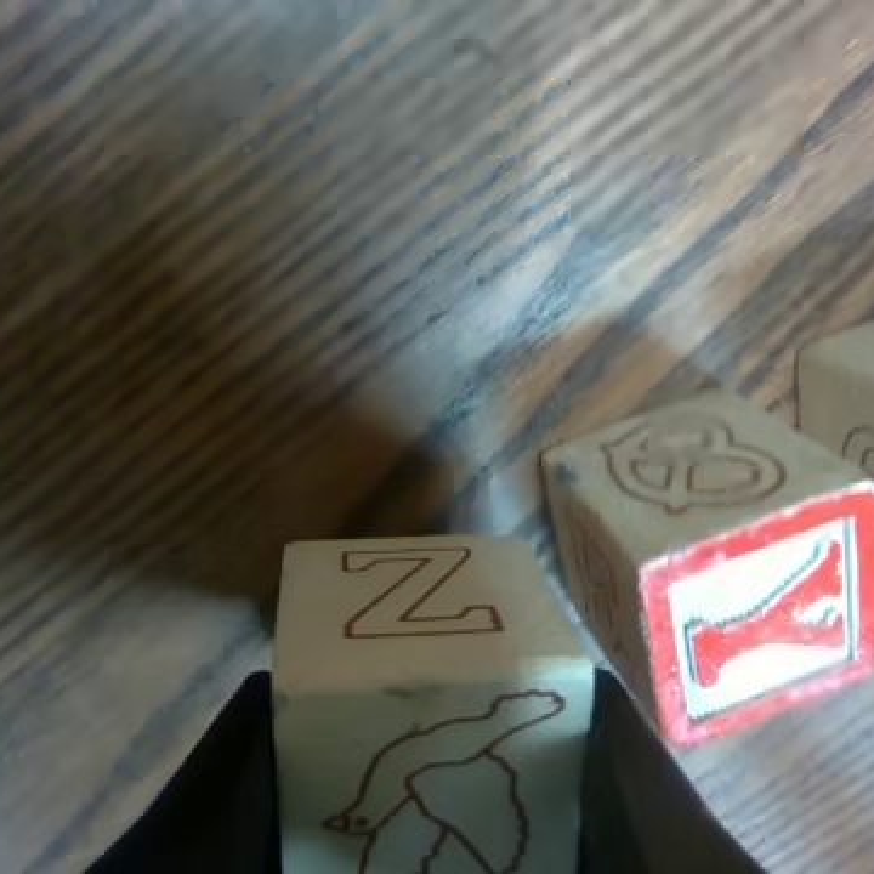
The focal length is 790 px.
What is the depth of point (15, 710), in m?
0.110
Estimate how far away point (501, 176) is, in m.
0.094
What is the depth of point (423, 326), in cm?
10.0
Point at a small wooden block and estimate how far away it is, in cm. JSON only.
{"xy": [714, 513], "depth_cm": 8.7}
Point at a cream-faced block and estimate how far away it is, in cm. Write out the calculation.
Pixel: (433, 666)
Opposite edges: (275, 705), (591, 705)
Span in pixels = 591 - 275 = 316 px
Physical span: about 3.0 cm
Depth = focal length * physical span / span in pixels = 790 * 3.0 / 316 = 7.5 cm
